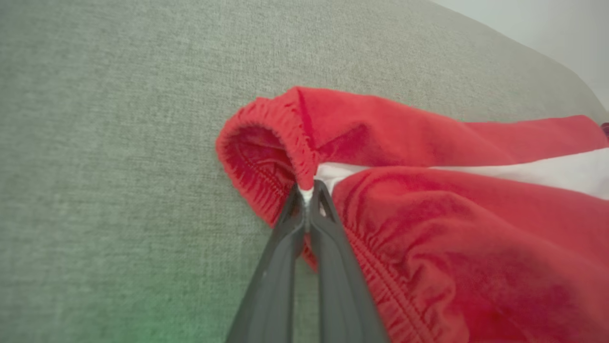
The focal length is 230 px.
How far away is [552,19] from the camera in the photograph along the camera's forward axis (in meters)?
0.46

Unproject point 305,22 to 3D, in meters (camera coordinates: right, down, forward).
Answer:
(0.000, -0.109, 0.156)

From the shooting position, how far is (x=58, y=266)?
0.07m

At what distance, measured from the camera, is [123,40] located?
0.11 meters

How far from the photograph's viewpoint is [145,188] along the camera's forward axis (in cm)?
8.7

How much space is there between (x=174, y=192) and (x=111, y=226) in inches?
0.93

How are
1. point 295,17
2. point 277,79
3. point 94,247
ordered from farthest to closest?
point 295,17, point 277,79, point 94,247

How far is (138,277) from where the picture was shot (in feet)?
0.26

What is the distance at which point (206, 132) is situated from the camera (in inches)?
4.03

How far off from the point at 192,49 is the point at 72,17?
0.184 feet

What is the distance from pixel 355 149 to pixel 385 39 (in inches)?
4.77

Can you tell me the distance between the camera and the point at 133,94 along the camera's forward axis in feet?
0.32

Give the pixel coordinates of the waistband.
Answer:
(266,124)

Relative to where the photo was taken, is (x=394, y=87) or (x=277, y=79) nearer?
(x=277, y=79)

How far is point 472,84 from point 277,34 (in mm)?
174

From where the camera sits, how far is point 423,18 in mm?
231

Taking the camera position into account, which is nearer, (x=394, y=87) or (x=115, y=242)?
(x=115, y=242)

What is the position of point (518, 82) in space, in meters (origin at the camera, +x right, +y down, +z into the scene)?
(0.229, -0.106, 0.238)
